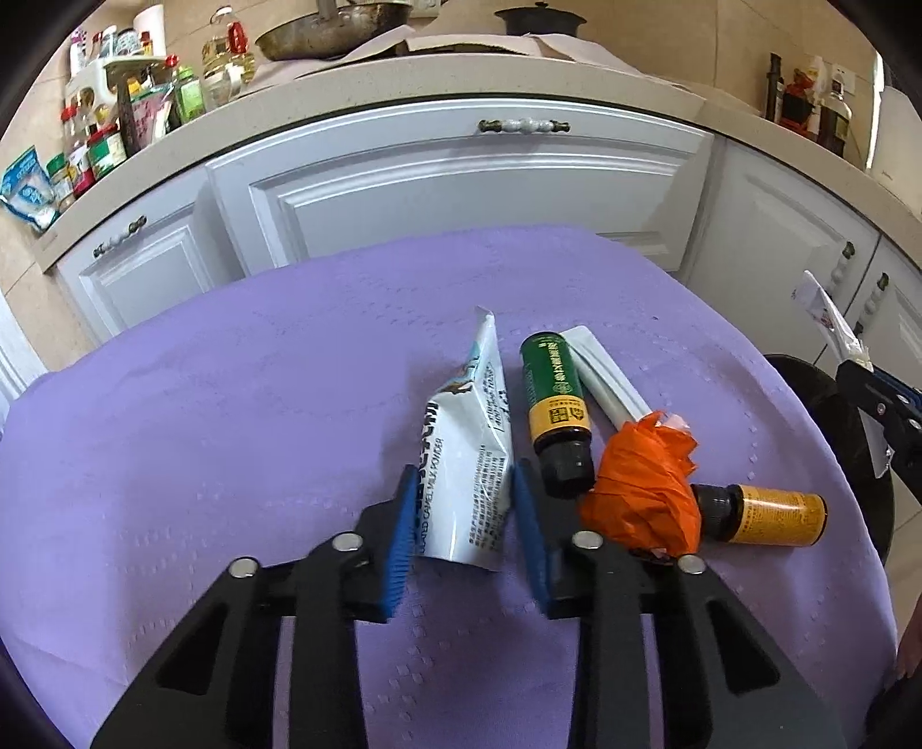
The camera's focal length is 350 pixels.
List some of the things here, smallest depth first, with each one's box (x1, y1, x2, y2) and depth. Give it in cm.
- crumpled orange wrapper: [580, 412, 701, 557]; 8.8 cm
- green bottle: [520, 332, 595, 498]; 12.4 cm

